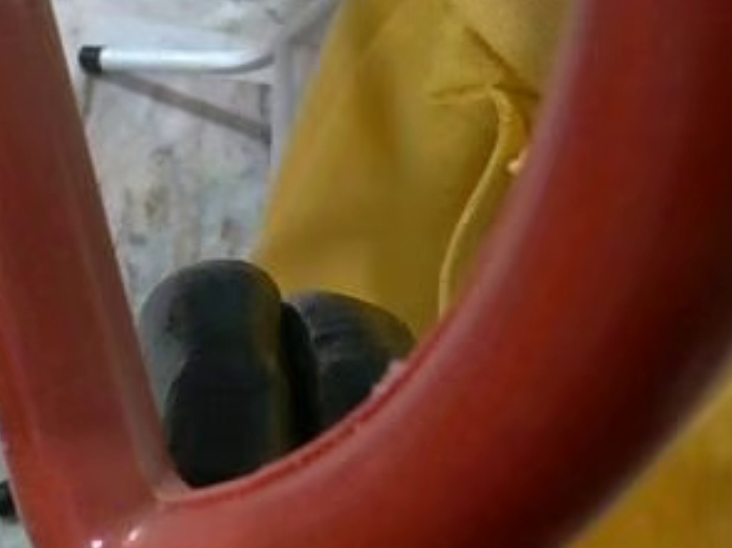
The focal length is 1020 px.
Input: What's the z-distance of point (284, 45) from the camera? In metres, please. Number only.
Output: 1.117
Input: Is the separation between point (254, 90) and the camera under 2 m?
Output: Yep.
